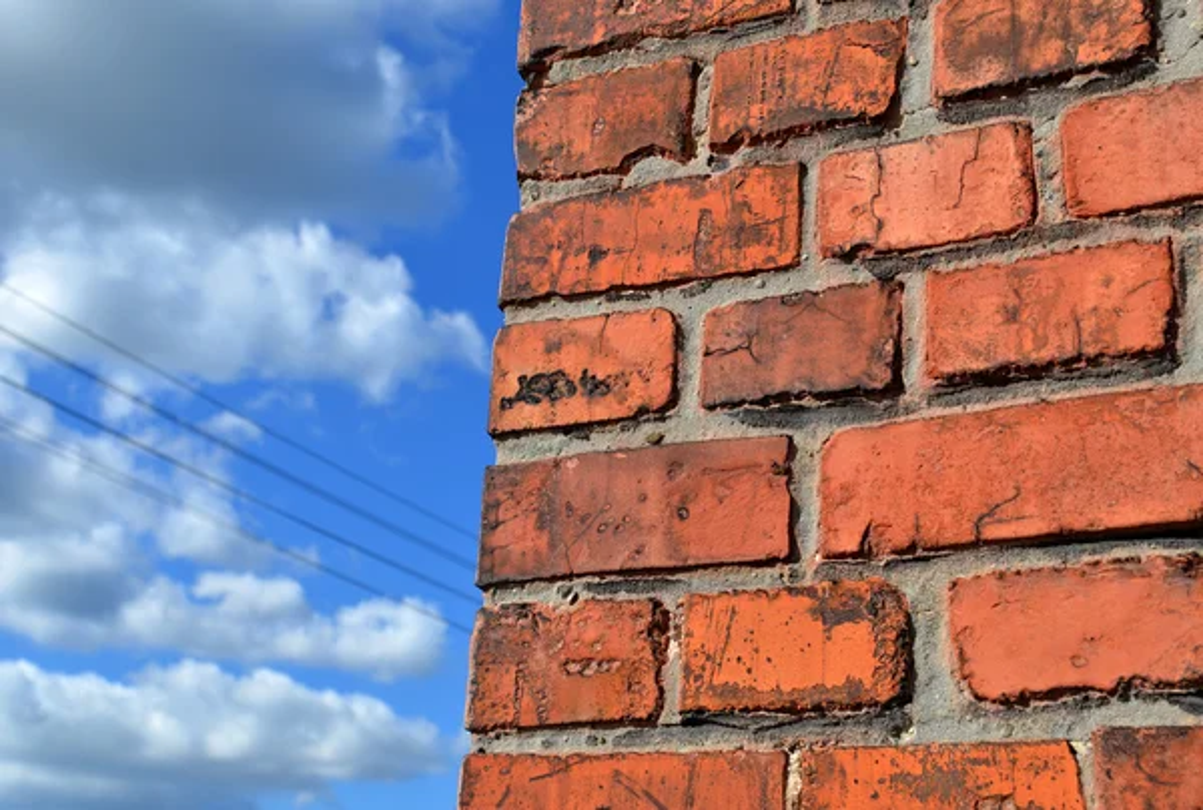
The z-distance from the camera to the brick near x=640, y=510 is 119 cm.
